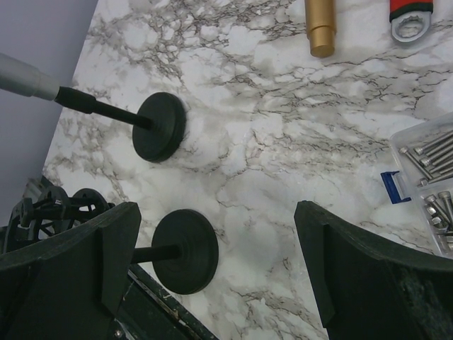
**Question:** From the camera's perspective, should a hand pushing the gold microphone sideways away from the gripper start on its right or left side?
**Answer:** left

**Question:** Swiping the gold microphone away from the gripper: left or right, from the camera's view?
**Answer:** right

